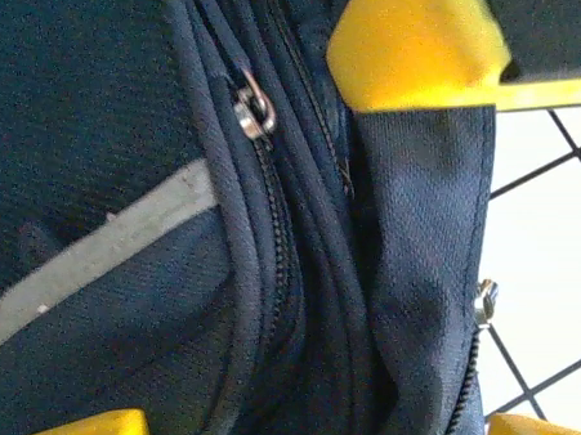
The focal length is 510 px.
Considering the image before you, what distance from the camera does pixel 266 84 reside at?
0.356 ft

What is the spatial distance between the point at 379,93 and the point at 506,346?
207mm

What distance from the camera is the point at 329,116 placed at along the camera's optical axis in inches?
4.36

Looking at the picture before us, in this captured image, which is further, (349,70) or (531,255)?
(531,255)

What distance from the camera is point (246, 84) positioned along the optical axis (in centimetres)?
10.7

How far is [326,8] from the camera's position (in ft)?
0.383

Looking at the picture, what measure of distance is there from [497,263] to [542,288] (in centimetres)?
2.8

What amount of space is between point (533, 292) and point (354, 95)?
0.210m

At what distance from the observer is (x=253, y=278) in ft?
0.317

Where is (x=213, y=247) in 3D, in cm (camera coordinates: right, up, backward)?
(-1.5, -0.6, -9.9)

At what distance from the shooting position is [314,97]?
0.363ft

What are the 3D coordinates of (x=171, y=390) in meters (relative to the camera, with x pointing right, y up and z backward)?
(-0.023, -0.034, -0.099)

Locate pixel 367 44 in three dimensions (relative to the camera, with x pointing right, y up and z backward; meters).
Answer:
(0.015, 0.032, -0.097)

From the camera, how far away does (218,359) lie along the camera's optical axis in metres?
0.097

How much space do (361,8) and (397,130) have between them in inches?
0.92

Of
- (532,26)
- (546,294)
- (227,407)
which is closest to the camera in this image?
(532,26)

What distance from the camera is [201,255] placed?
9.9 cm

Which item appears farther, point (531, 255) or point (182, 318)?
point (531, 255)

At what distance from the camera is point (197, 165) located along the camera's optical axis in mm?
101

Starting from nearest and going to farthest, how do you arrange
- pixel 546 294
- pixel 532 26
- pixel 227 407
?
pixel 532 26 → pixel 227 407 → pixel 546 294

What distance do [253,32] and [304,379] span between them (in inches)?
2.92

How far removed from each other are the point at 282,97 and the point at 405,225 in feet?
0.123

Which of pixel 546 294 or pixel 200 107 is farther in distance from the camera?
pixel 546 294
